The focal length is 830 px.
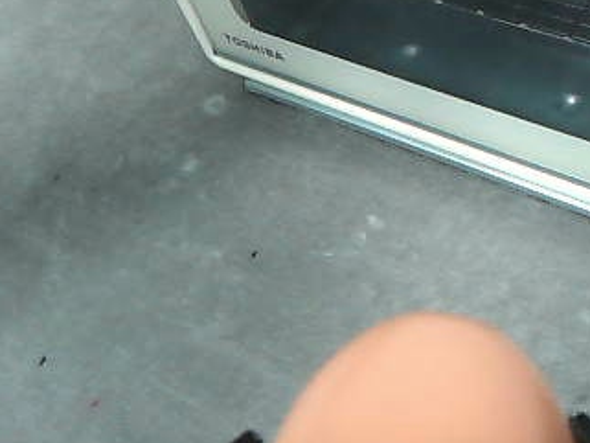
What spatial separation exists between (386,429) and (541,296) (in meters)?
0.33

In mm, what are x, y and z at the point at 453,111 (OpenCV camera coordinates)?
(79, -55, 410)

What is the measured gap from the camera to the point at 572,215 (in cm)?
42.0

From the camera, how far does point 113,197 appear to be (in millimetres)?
512

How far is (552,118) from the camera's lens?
0.37 m

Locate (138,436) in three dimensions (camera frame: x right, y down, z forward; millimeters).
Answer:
(-76, 106, 420)

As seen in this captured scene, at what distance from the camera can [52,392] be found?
17.63 inches

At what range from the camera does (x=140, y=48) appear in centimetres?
58.0

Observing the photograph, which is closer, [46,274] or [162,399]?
[162,399]

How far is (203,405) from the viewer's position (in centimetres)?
41.9

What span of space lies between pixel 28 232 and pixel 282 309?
0.559ft

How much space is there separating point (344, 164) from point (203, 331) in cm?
12.4

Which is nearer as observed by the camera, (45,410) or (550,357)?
(550,357)

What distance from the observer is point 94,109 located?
0.56 metres

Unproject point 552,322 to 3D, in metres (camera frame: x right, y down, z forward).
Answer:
(0.125, 0.049, 0.391)

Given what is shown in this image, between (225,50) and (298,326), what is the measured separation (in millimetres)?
176

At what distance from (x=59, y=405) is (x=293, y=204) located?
0.16 metres

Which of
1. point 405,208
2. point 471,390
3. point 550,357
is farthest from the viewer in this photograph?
point 405,208

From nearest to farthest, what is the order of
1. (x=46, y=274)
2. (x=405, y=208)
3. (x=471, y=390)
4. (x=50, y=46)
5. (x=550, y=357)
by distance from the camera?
1. (x=471, y=390)
2. (x=550, y=357)
3. (x=405, y=208)
4. (x=46, y=274)
5. (x=50, y=46)

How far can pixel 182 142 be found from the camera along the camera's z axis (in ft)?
1.71

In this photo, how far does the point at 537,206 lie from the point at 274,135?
16.6 cm

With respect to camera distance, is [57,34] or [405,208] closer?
[405,208]

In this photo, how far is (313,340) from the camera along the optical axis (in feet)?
1.39
